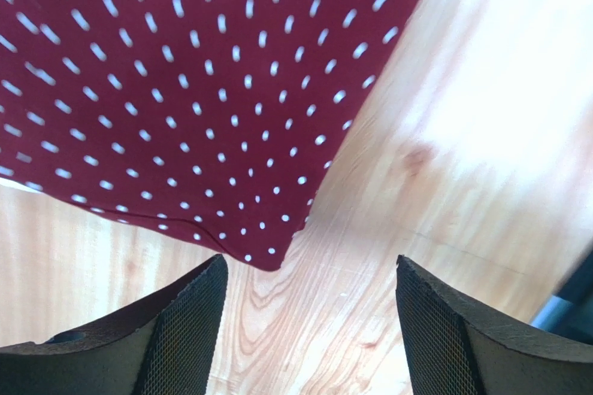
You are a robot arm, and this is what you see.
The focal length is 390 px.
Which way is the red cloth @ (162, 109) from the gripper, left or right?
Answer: Left
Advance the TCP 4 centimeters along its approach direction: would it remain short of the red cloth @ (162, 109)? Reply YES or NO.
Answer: YES
